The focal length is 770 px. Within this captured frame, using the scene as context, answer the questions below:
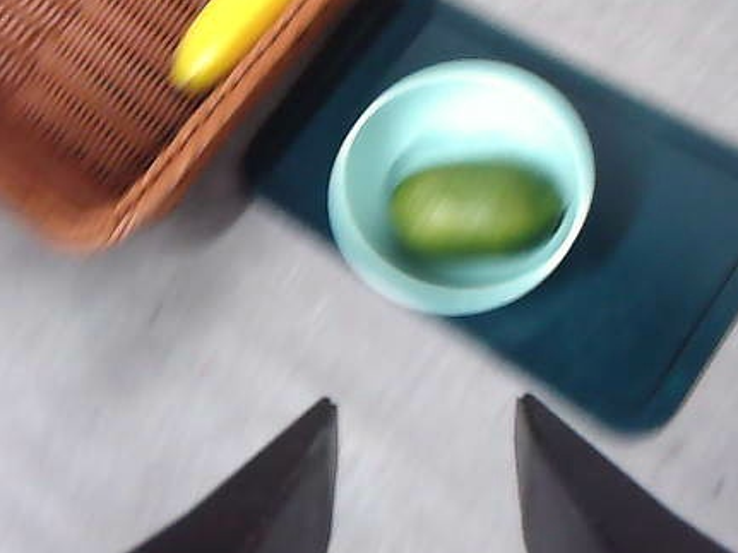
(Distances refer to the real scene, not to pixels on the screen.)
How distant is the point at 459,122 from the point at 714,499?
216 mm

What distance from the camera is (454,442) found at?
1.268ft

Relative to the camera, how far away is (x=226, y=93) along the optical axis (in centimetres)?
38.9

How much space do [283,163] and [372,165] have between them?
7.5cm

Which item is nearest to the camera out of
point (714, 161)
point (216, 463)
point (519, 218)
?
point (519, 218)

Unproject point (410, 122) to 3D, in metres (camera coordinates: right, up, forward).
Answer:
(0.021, 0.078, 0.385)

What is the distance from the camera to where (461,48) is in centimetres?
43.5

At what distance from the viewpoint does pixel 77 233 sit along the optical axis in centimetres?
38.5

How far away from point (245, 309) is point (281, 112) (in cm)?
11.5

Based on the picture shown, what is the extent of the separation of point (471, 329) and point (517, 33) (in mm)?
171

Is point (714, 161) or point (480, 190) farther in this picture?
point (714, 161)

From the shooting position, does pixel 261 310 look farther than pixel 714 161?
Yes

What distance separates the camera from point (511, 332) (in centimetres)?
38.9

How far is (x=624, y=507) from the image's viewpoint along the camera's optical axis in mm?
86

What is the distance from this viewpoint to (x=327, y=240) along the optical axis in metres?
0.424

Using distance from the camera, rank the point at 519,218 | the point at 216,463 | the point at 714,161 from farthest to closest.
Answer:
the point at 216,463 > the point at 714,161 > the point at 519,218

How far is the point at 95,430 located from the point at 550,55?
320 mm

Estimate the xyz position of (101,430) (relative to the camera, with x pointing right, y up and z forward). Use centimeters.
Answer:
(-14.1, -8.2, 42.9)

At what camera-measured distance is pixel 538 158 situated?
36.8 centimetres

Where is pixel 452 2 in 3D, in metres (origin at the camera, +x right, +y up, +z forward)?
(0.049, 0.160, 0.441)

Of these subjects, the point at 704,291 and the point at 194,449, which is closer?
the point at 704,291

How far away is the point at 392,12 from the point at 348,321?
18.4cm

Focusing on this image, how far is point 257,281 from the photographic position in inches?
16.93
